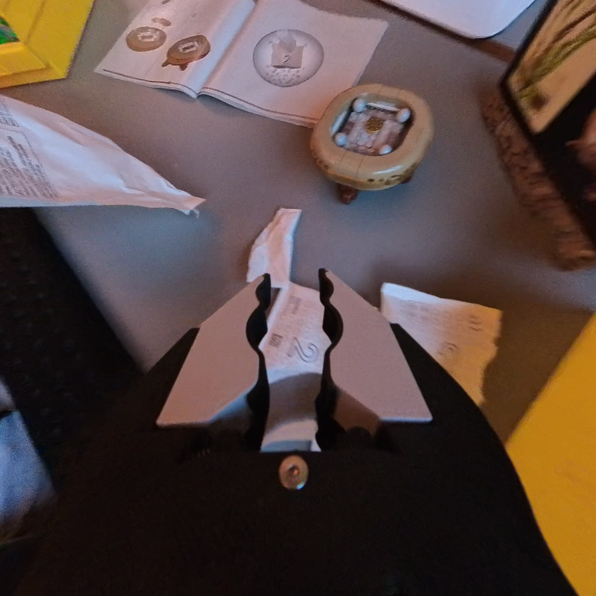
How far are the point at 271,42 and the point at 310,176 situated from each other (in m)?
0.206

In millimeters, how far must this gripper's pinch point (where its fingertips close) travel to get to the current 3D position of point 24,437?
342

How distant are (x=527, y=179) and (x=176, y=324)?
0.349 meters

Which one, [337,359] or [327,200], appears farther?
[327,200]

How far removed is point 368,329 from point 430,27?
0.413 metres

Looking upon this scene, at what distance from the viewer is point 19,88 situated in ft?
1.265

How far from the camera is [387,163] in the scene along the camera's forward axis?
20.0cm

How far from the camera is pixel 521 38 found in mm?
275

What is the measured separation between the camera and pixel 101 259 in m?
0.279

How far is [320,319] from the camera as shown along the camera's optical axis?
219 mm

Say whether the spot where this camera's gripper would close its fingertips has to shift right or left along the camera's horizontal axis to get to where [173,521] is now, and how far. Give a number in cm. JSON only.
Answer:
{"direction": "left", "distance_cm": 2.0}

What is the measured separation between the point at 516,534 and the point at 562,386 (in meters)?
0.195

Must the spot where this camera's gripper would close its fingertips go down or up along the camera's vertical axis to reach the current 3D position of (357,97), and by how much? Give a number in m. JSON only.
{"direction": "up", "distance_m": 0.165}

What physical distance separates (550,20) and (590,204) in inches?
5.37

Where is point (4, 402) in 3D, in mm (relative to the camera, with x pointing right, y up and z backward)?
(-303, -108, -258)

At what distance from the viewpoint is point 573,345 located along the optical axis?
0.196 meters

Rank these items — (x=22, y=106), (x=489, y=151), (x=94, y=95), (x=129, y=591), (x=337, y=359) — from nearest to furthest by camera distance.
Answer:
(x=129, y=591) < (x=337, y=359) < (x=22, y=106) < (x=489, y=151) < (x=94, y=95)

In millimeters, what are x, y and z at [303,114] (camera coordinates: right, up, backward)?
(6, 213, -291)

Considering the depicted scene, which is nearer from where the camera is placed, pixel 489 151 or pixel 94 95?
pixel 489 151

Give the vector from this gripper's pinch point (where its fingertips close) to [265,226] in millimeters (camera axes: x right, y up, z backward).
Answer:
(-32, 62, -109)

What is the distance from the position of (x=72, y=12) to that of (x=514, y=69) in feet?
2.010

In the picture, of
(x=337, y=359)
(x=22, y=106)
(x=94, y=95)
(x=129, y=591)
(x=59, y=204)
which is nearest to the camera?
(x=129, y=591)

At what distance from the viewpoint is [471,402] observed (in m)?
0.068

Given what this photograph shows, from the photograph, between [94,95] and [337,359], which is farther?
[94,95]

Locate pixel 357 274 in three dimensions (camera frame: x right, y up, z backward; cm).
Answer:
(5.6, 2.2, -23.6)

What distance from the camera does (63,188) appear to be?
0.216 metres

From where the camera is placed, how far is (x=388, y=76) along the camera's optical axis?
0.288 m
